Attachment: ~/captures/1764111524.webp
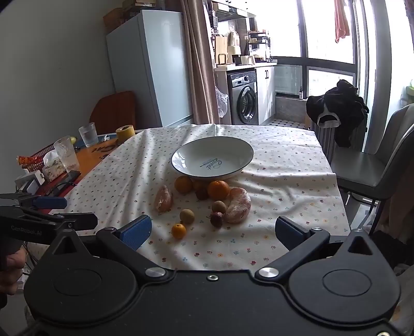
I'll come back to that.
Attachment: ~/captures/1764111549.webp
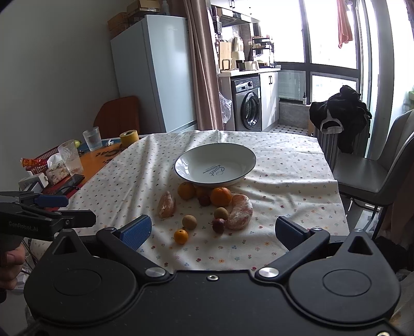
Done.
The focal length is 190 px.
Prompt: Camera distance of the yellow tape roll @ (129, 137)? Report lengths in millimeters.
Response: 745 mm, roughly.

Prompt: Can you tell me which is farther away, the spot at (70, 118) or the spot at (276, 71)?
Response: The spot at (276, 71), it's more distant.

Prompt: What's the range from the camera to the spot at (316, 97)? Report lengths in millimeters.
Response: Around 2451 mm.

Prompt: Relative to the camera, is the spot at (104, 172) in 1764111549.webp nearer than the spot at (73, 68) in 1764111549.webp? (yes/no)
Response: yes

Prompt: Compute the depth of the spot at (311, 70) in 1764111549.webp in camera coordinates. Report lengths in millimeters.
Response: I'd say 2268 mm.

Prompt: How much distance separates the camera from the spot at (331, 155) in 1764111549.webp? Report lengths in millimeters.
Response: Roughly 1223 mm.

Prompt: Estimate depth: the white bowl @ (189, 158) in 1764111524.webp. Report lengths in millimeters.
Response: 520 mm or so.

